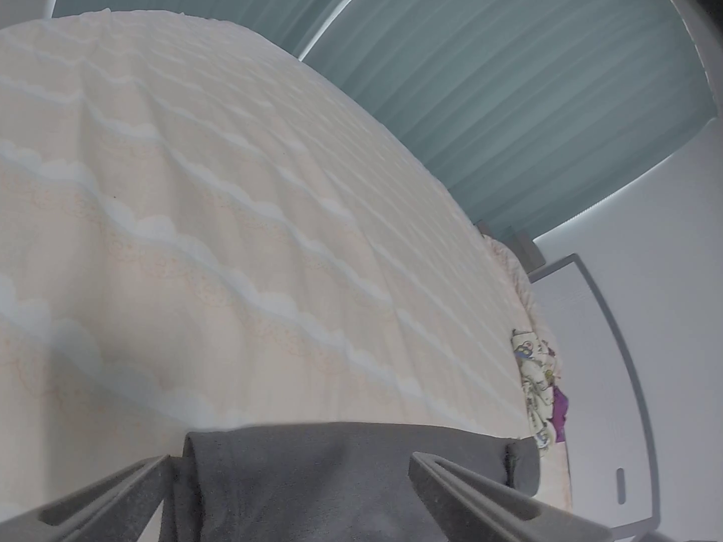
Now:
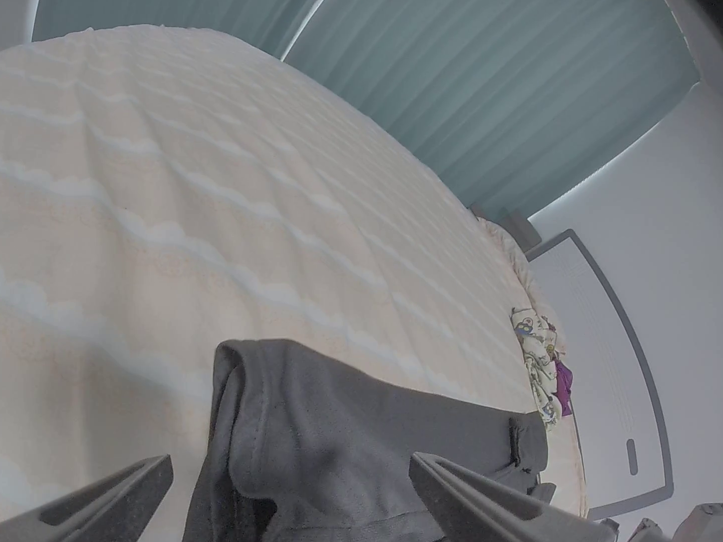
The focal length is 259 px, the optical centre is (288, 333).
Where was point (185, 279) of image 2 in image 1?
[171, 282]
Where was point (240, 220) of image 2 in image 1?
[240, 219]
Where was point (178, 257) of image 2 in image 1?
[166, 255]
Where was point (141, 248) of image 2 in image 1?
[126, 243]
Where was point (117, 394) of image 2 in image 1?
[83, 410]
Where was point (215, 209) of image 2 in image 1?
[214, 205]
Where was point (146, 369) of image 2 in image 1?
[118, 383]
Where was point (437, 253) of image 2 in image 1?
[444, 270]
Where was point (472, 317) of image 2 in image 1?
[475, 338]
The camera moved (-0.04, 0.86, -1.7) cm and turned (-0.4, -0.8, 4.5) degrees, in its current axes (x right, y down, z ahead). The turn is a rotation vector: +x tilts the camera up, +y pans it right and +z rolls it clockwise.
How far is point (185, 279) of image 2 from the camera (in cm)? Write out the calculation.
Match in image 1: (171, 282)
Lens distortion: too large to triangulate
Depth ~ 14.5 cm
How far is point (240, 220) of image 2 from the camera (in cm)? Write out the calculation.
Match in image 1: (240, 219)
Lens distortion: too large to triangulate
Depth ~ 19.1 cm
